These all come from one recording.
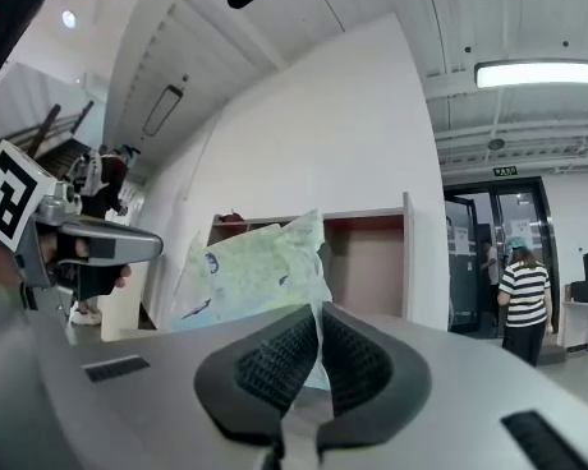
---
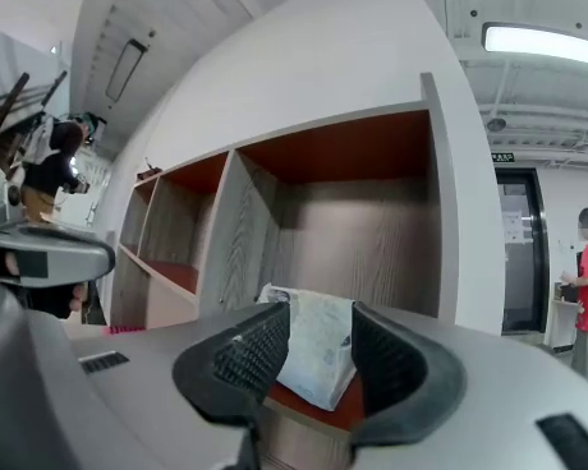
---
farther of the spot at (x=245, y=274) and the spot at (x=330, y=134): the spot at (x=245, y=274)
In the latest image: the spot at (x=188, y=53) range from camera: 1.58 meters
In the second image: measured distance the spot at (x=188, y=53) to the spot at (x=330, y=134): 2.81 meters
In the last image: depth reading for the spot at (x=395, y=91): 0.29 meters
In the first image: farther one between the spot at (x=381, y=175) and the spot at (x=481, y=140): the spot at (x=481, y=140)
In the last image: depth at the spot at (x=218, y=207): 0.25 meters
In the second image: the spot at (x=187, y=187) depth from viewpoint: 0.48 meters
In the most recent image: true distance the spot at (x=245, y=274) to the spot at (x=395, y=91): 0.44 meters
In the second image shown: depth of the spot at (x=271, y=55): 0.61 meters
